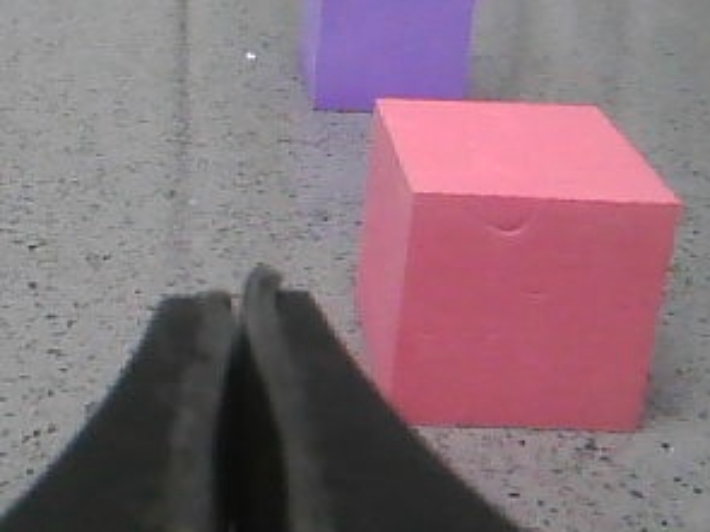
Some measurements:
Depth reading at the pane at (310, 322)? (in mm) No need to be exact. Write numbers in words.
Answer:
pane not found
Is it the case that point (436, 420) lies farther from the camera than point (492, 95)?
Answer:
no
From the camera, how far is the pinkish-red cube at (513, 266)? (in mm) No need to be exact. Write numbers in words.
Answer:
two hundred seventy-one millimetres
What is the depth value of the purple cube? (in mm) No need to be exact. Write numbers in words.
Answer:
four hundred fifty-four millimetres
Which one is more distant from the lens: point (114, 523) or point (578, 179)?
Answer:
point (578, 179)
